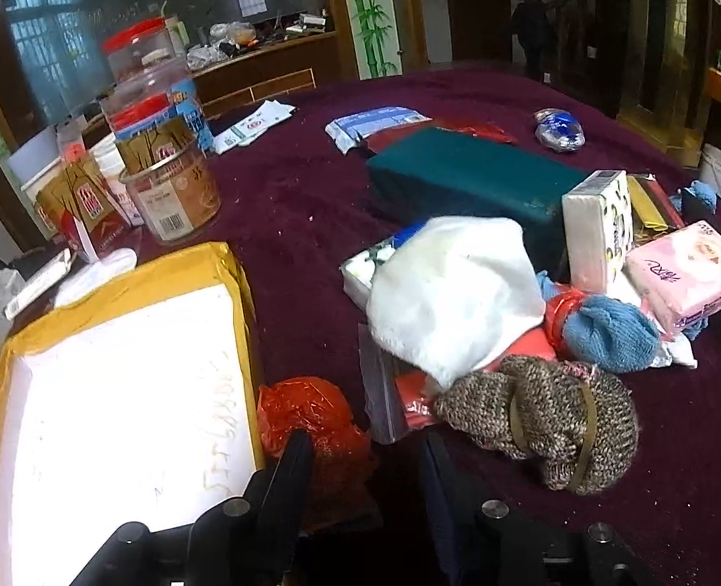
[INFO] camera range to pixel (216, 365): 19.6 centimeters
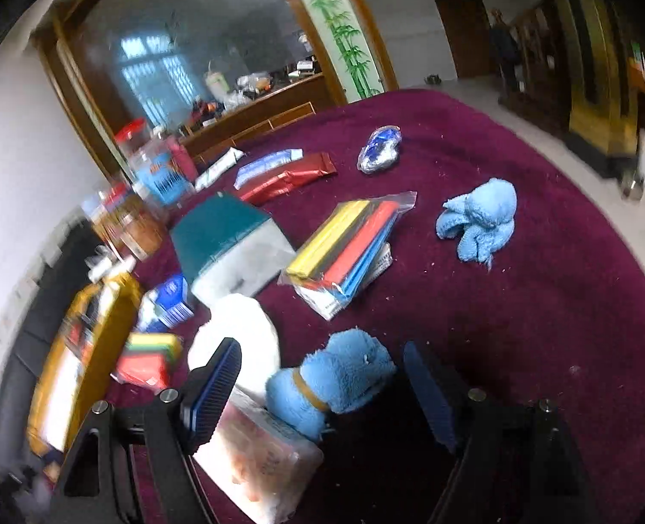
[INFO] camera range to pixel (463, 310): 14.3 centimeters
